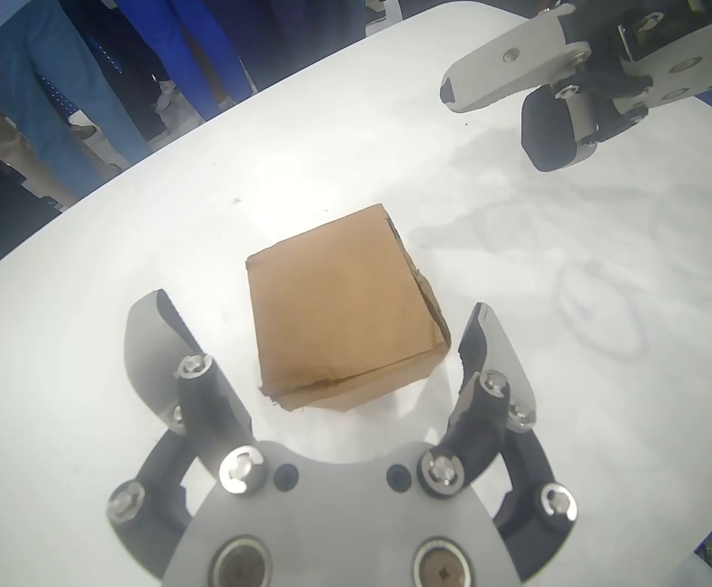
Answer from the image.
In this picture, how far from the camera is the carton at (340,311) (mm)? It's about 123 millimeters away.
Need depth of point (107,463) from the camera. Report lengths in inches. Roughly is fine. That's 8 inches.
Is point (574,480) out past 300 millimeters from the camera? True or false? false
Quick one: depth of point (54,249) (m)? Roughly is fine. I'd say 0.33 meters.
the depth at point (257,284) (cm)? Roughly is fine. Approximately 14 centimeters.
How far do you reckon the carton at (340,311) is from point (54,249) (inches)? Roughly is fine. They're about 17 inches apart.
